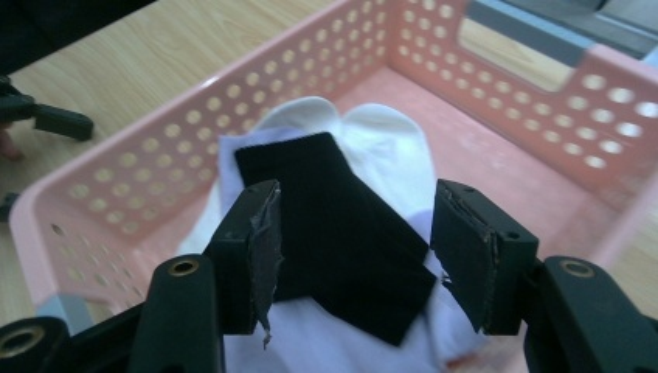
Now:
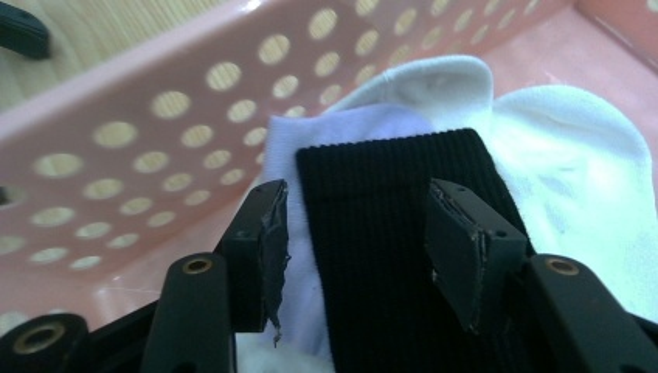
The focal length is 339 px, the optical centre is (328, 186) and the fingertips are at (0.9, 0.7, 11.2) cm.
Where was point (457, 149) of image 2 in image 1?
[324, 143]
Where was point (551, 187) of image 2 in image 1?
[376, 155]
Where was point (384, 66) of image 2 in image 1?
[272, 106]
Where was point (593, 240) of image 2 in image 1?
[401, 176]
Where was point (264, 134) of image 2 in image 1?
[218, 147]
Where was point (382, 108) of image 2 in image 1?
[280, 129]
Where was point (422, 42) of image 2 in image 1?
[292, 94]
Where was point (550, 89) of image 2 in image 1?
[365, 106]
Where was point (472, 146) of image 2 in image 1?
[332, 141]
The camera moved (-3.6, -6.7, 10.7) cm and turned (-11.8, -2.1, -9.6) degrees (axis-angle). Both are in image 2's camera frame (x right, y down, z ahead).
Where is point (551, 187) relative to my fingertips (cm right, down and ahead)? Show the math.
Match in image 1: (376, 155)
Lens distortion: small
Without the rotation = (376, 155) rotated by (11.8, 2.1, 9.6) degrees = (402, 92)
Parallax in x = 402 - 551 = -149 px
Pixels from centre = 402 - 328 = 74 px
Depth = (focal length * move right - pixels from centre * move ahead) / parallax = (339 * (-3.6) - 74 * 10.7) / (-149) = (-1220.4 - 791.8) / (-149) = -2012.2 / (-149) = 13.5 cm
Right of the camera = (x - centre x) * depth / focal length = (551 - 328) * 13.5 / 339 = 8.9 cm
Down from the camera = (y - centre y) * depth / focal length = (187 - 186) * 13.5 / 339 = 0.0 cm
Offset = (right, down, depth) - fingertips = (8.9, 0.0, 13.5) - (0.9, 0.7, 11.2) = (8.0, -0.7, 2.3) cm
Between the fingers? no
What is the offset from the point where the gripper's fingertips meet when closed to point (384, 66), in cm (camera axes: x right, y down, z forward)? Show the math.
Match in image 1: (272, 106)
Lens distortion: small
Without the rotation = (272, 106) rotated by (11.8, 2.1, 9.6) degrees = (302, 20)
Parallax in x = 302 - 384 = -82 px
Pixels from centre = 302 - 328 = -26 px
Depth = (focal length * move right - pixels from centre * move ahead) / parallax = (339 * (-3.6) - (-26) * 10.7) / (-82) = (-1220.4 - (-278.2)) / (-82) = -942.2 / (-82) = 11.5 cm
Right of the camera = (x - centre x) * depth / focal length = (384 - 328) * 11.5 / 339 = 1.9 cm
Down from the camera = (y - centre y) * depth / focal length = (66 - 186) * 11.5 / 339 = -4.1 cm
Offset = (right, down, depth) - fingertips = (1.9, -4.1, 11.5) - (0.9, 0.7, 11.2) = (1.0, -4.8, 0.3) cm
Between the fingers? no
